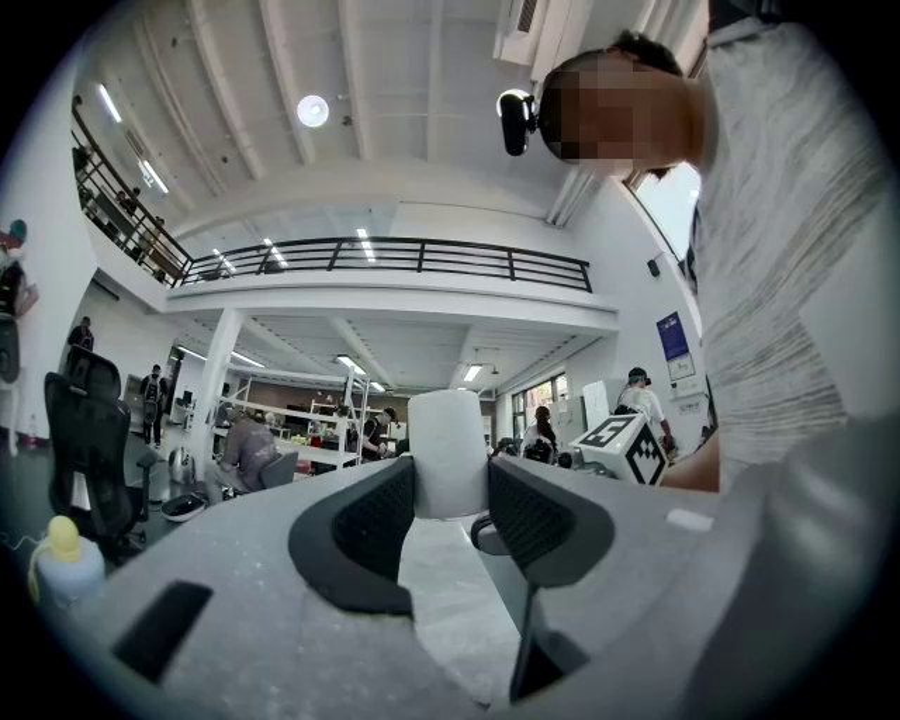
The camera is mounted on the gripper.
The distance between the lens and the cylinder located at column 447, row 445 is 10.7 centimetres.
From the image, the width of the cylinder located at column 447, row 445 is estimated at 3.9 centimetres.
